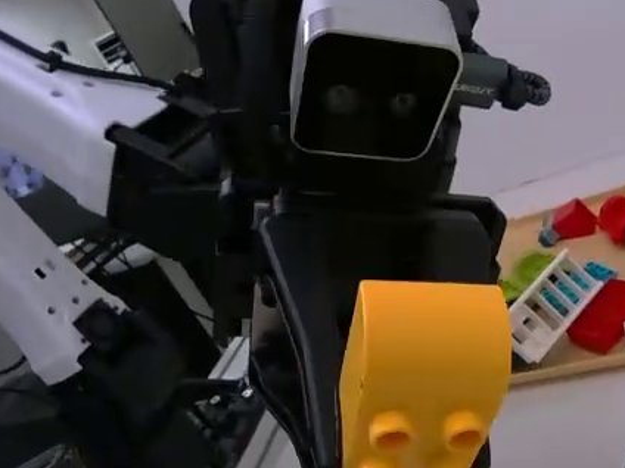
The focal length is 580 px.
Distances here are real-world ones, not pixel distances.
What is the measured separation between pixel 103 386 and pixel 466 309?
352 mm

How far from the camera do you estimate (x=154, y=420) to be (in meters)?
0.435

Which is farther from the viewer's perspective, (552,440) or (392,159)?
(552,440)

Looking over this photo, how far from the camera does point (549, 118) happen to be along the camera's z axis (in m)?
0.720

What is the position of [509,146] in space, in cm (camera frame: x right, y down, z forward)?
(26.1, -11.6, 75.7)

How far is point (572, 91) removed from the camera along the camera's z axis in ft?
2.282

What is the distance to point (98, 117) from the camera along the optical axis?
0.296 metres

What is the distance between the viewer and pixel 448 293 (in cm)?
11.6

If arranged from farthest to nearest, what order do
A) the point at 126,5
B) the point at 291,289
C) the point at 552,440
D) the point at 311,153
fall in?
the point at 126,5 → the point at 552,440 → the point at 311,153 → the point at 291,289

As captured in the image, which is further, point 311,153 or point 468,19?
point 311,153

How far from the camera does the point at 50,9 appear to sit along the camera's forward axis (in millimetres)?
3557

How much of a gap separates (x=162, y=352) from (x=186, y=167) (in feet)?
0.697

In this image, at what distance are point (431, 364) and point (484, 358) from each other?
0.035 ft

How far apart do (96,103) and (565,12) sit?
0.565 m

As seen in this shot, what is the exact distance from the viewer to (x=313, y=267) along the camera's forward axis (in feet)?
0.535

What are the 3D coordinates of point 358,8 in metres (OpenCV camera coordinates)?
(0.012, -0.057, 0.148)

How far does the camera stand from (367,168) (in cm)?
18.8

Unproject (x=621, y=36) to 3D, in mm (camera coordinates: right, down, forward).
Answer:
(354, -227, 647)

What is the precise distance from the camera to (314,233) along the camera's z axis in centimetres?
17.3

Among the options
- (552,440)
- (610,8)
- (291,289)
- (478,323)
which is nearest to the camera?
(478,323)

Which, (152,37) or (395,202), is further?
(152,37)

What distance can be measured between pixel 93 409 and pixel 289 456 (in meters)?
0.193

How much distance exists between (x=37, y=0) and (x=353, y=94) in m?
3.965
